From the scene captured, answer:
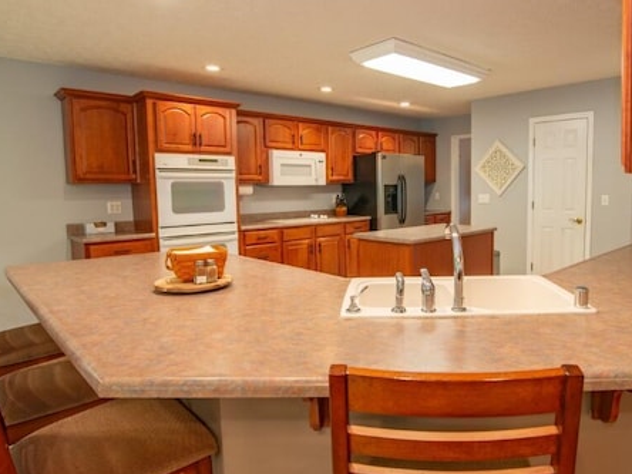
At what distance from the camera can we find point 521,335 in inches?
42.8

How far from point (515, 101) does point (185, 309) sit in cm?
468

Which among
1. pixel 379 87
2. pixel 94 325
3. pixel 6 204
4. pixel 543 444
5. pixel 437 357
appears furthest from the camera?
pixel 379 87

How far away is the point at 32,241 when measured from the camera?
398 centimetres

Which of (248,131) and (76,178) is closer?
(76,178)

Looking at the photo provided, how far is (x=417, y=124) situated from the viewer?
22.2 feet

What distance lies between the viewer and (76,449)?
117 centimetres

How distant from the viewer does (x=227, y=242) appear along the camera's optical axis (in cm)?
436

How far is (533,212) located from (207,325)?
4.47 meters

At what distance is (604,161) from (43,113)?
5.27 meters

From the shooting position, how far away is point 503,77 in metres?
4.05

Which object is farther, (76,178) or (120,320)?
(76,178)

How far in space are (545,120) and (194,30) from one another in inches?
147

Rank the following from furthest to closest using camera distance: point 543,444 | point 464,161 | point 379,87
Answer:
point 464,161 > point 379,87 > point 543,444

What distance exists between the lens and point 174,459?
3.62 feet

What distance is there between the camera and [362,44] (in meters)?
3.18

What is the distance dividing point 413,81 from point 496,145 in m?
1.51

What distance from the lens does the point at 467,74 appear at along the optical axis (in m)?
3.60

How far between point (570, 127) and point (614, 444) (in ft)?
13.8

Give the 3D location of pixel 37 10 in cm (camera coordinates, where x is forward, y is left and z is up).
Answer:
(276, 164, 136)

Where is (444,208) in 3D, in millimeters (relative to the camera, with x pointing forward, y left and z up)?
(6614, -2051, 453)

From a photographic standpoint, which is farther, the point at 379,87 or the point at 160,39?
the point at 379,87

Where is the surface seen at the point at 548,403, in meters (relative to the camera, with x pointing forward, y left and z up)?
(0.65, -0.37, -0.26)
